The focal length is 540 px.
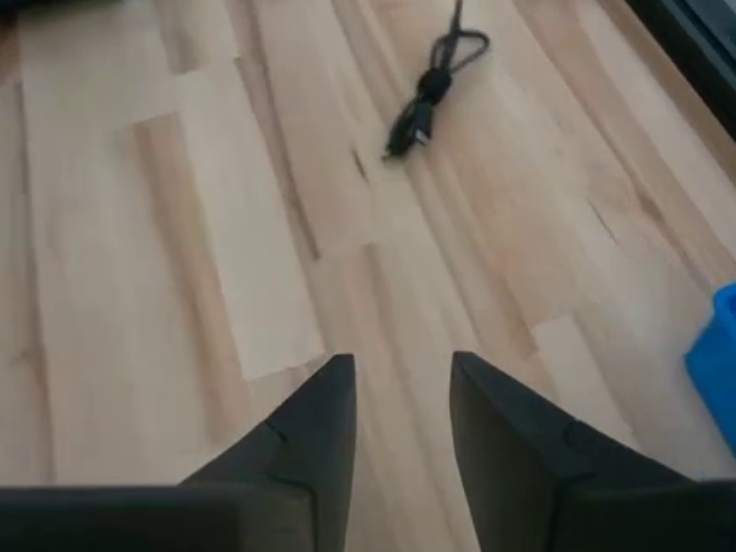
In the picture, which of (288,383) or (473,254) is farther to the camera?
(473,254)

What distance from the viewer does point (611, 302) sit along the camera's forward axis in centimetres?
26.3

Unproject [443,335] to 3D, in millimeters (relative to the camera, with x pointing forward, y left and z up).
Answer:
(259, -37, -29)

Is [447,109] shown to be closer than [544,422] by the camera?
No

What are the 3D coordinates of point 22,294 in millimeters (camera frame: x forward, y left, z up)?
(275, 182, -10)

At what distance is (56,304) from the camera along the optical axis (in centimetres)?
27.2

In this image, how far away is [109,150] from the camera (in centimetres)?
31.2

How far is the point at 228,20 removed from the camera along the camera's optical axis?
0.35 m

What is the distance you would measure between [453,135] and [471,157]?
0.059ft

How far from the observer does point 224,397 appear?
25.0 centimetres

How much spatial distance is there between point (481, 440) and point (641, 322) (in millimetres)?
207

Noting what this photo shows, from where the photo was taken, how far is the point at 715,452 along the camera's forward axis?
23.3 centimetres

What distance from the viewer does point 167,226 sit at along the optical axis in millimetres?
289

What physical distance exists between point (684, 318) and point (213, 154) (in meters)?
0.26

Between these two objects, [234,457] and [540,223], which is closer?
[234,457]

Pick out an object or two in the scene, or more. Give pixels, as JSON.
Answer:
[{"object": "small black cable", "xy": [428, 84]}]

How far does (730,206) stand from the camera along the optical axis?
0.28 metres

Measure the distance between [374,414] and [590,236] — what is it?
14.4 cm
